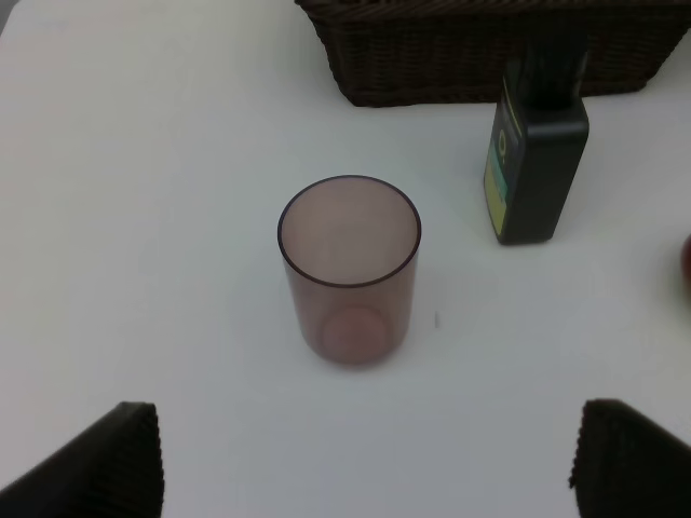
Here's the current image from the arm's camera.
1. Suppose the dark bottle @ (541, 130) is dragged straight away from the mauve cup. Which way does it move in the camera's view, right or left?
Right.
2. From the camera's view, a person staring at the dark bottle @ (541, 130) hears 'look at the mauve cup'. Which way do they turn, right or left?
Left.
